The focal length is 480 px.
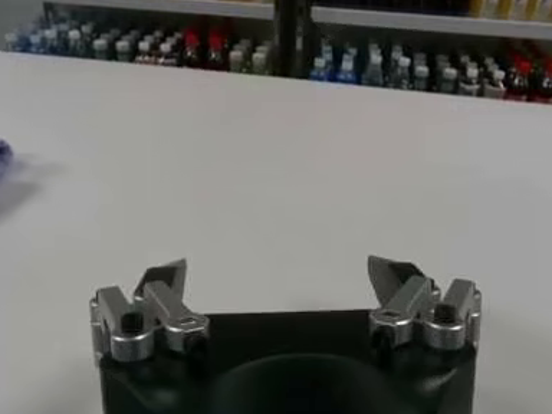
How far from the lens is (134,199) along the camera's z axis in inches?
15.61

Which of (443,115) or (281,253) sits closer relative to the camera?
(281,253)

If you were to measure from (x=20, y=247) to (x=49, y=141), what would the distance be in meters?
0.165

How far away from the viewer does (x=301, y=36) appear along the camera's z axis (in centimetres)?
129.5

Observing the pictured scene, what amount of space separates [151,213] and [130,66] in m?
0.339

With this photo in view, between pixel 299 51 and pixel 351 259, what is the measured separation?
3.516 feet

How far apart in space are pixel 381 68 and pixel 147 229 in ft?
3.838

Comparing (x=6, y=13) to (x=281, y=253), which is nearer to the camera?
(x=281, y=253)

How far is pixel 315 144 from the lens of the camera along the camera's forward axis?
1.586 feet

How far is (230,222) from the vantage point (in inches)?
14.73

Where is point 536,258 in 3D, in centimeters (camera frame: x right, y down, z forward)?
(19.5, 3.8, 34.9)

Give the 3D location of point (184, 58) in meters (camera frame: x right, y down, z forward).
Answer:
(-0.277, -0.453, 1.450)

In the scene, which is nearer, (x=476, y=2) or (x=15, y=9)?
(x=476, y=2)

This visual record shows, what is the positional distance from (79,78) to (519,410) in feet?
1.931

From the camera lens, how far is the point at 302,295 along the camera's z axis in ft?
1.024

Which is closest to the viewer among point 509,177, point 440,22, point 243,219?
point 243,219

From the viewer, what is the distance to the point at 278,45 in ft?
4.264

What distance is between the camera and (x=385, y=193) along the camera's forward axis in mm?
413

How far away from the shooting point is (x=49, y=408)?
9.57 inches

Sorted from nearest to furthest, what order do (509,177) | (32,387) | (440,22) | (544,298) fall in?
(32,387), (544,298), (509,177), (440,22)

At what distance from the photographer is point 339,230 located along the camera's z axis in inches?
14.54

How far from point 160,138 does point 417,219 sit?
264mm

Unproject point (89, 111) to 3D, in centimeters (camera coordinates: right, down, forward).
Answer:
(-20.6, -10.6, 53.1)
